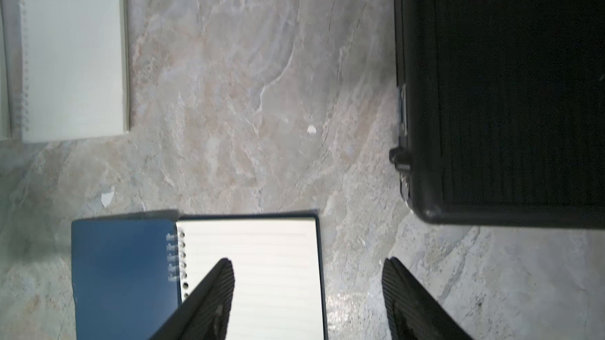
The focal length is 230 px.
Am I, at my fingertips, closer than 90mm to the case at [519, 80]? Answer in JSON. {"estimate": false}
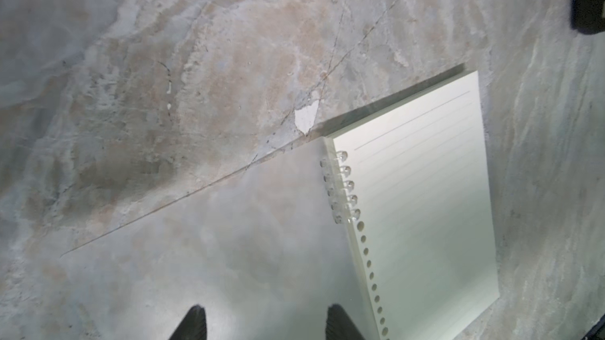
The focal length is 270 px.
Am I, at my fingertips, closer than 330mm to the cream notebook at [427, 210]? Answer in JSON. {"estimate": true}
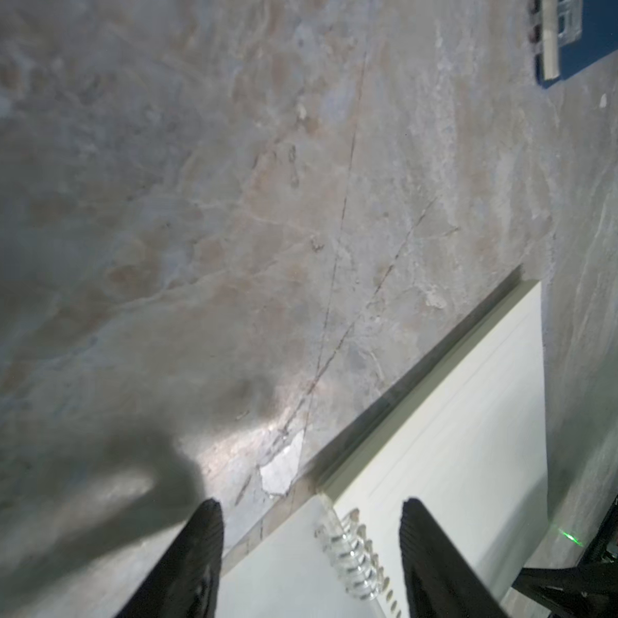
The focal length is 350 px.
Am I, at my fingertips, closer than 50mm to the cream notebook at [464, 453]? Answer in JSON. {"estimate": false}
